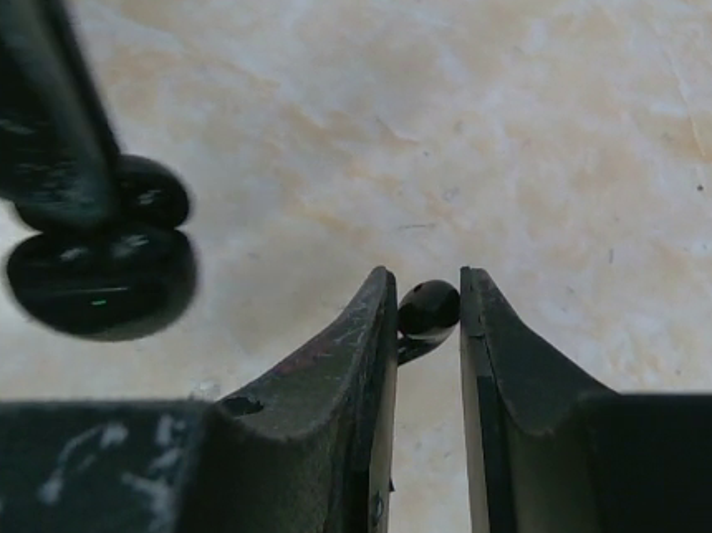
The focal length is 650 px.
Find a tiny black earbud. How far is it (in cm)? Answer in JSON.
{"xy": [428, 313], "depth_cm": 13.9}
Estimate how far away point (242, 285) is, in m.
0.303
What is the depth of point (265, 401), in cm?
7.6
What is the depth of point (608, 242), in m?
0.345
